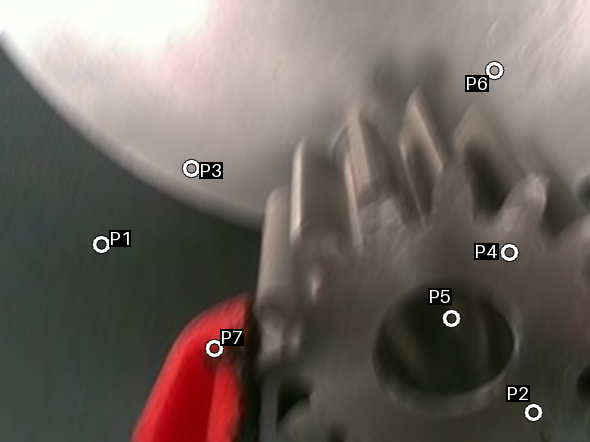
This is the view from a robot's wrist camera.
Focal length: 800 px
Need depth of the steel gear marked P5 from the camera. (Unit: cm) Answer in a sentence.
From where the picture was taken, the steel gear marked P5 is about 9.2cm away.
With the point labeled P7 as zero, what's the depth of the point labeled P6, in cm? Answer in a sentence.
In this image, the point labeled P6 is behind the point labeled P7 by roughly 3.6cm.
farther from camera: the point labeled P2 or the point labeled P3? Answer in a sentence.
Between the point labeled P2 and the point labeled P3, the object deeper in the scene is the point labeled P3.
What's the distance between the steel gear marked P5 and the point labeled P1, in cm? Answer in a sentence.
A straight line from the steel gear marked P5 to the point labeled P1 would be 7.1cm long.
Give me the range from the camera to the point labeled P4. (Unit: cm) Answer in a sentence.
From the look of it, the point labeled P4 is 8.0cm from the camera.
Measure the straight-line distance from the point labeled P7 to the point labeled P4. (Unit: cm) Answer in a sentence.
The distance from the point labeled P7 to the point labeled P4 is 3.3cm.
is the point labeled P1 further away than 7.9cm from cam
Yes.
